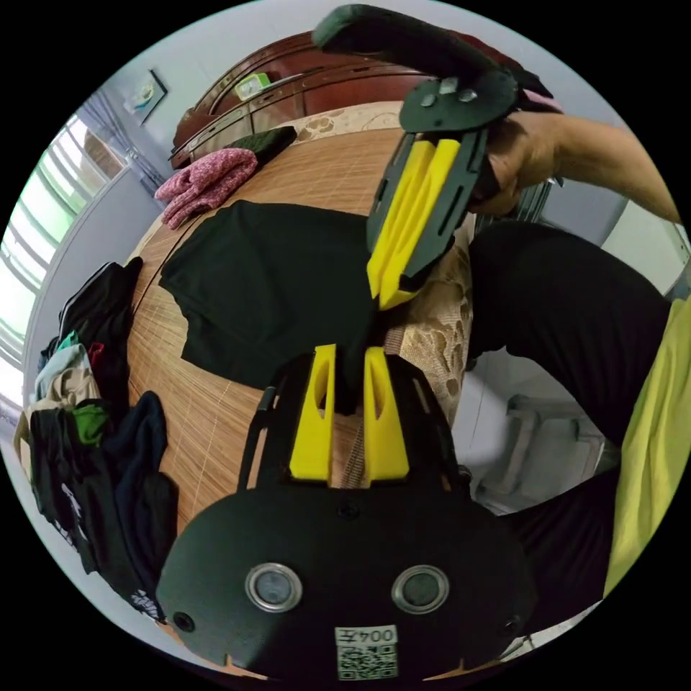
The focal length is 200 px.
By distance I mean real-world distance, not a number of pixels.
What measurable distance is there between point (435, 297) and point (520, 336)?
0.595 feet

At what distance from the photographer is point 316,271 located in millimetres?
297

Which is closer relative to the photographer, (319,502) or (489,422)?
(319,502)

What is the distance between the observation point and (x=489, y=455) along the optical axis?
0.69 meters

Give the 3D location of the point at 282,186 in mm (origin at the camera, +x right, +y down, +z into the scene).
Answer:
(-205, -527, 497)

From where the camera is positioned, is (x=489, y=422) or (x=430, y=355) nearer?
(x=430, y=355)

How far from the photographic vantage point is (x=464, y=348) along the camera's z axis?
0.876ft

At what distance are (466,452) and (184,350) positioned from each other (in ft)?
3.38

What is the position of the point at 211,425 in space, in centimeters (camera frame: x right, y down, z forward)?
(-21.7, 11.6, 26.9)

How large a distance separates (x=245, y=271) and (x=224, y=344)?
0.15 m

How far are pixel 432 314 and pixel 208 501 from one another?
0.44 m

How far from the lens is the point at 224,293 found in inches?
13.17

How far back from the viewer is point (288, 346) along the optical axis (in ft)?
0.86

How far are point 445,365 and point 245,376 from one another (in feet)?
0.89

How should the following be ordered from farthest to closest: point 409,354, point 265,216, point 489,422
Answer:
1. point 489,422
2. point 265,216
3. point 409,354

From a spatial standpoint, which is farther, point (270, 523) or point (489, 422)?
point (489, 422)

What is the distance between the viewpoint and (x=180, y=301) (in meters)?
0.37

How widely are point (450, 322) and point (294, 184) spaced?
601mm

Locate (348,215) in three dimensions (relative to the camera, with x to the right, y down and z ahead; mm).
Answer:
(3, -245, 317)

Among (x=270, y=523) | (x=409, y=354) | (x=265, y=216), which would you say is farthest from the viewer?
(x=265, y=216)

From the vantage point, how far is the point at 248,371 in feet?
0.89

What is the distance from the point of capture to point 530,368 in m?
0.77

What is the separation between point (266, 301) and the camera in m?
0.30
